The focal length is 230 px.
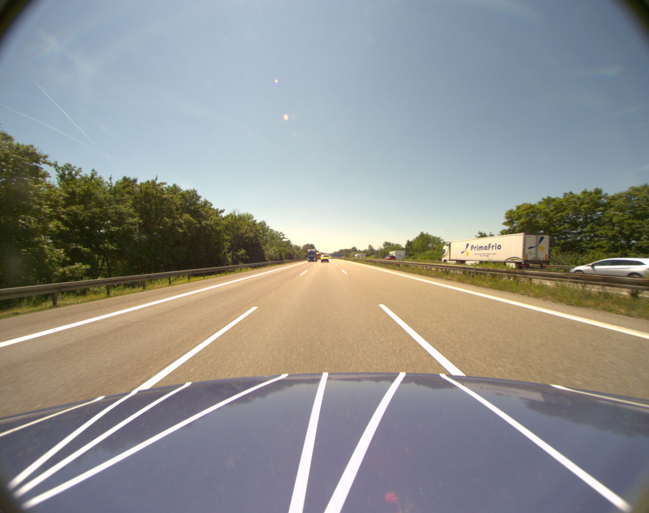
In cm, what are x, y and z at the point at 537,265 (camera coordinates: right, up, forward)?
(2039, -64, 2192)

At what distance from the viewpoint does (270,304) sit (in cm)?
799

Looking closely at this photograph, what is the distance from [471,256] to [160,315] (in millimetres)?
35042

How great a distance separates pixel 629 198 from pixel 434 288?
1253 inches

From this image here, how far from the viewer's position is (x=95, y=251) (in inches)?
595

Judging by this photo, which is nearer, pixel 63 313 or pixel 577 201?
pixel 63 313

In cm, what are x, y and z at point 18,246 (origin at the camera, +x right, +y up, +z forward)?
(-1303, 52, 968)

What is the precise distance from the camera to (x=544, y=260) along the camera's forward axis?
20.8m

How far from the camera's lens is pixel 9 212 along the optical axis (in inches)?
379

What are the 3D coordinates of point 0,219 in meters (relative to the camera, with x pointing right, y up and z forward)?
(-15.58, 1.92, 10.93)

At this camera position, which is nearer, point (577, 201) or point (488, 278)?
point (488, 278)

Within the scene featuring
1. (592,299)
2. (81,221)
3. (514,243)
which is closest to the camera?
(592,299)

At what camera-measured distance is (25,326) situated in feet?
19.6

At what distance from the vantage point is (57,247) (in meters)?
12.8

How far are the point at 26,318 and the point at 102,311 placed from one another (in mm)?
1663

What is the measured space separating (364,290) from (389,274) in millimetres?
8805

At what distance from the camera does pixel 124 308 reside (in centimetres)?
788

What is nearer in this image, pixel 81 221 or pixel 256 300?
pixel 256 300

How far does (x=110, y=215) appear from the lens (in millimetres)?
16002

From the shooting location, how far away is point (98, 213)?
14.9 meters

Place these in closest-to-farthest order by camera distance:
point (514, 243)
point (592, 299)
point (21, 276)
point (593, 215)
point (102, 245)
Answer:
point (592, 299) → point (21, 276) → point (102, 245) → point (514, 243) → point (593, 215)

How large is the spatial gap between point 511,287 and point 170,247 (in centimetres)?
2455

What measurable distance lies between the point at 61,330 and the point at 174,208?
1728 cm
